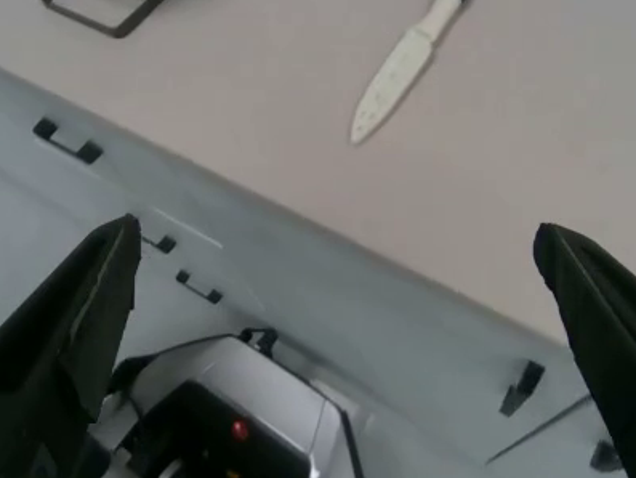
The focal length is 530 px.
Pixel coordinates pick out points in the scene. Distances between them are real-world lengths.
Measure the straight-line distance from point [26, 260] to point [465, 262]. Round it.
That's roughly 138 centimetres.

Measure the straight-line distance from point [23, 146] to point [492, 318]. Round it.
That's roughly 88 centimetres.

Measure the straight-line distance from point [433, 422] to point [261, 214]. Round it.
That's roughly 56 centimetres.

Along the viewing direction, how far away is point [433, 422]? Round it.
Looks like 84 centimetres.

